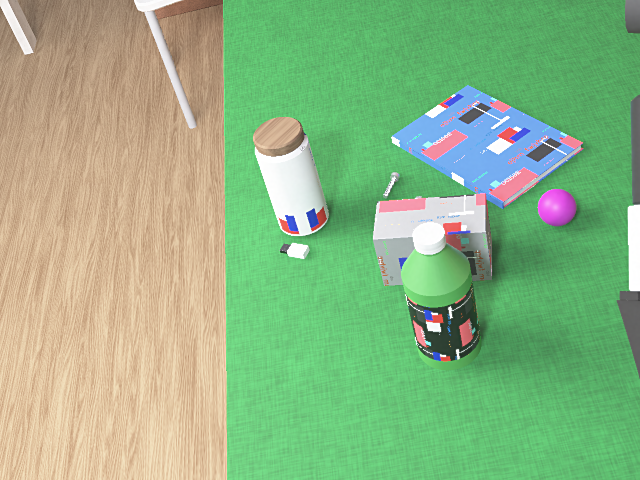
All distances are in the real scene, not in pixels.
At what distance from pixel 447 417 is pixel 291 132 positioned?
36.8cm

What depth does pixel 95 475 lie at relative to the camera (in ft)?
7.058

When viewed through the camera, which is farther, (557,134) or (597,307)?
(557,134)

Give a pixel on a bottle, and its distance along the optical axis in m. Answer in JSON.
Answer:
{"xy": [441, 300], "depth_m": 0.902}

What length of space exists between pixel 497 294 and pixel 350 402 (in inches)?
8.03

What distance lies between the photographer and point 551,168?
3.783 feet

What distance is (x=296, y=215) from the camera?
3.730 feet

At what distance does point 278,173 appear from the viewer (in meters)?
1.093

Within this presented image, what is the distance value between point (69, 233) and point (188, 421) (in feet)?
2.825

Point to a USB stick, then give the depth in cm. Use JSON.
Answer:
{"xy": [295, 250], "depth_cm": 114.0}

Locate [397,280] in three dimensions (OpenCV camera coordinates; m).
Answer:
(0.087, 0.046, 1.069)

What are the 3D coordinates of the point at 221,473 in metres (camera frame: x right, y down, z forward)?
(-0.216, 0.513, 2.082)

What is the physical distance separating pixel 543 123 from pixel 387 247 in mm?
315

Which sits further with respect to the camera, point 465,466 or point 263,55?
point 263,55

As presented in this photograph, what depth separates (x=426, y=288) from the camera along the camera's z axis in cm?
89.8

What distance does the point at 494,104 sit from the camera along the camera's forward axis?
1.257m

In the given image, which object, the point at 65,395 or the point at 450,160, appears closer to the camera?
the point at 450,160

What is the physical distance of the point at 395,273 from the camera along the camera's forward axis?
106.1cm

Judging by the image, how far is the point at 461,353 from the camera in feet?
3.147
